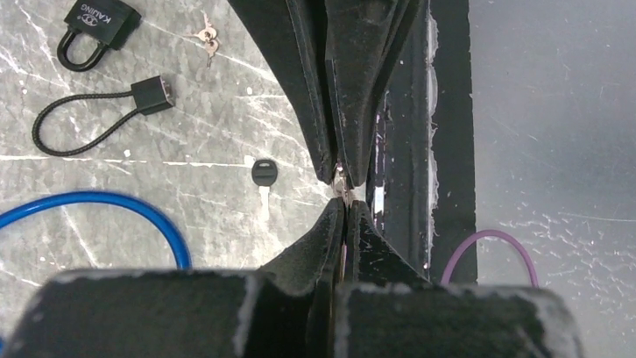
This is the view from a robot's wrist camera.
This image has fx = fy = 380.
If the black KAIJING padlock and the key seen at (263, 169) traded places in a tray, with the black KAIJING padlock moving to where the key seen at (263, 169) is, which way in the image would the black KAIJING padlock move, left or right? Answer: right
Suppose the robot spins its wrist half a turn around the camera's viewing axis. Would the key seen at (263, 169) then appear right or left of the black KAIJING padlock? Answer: left
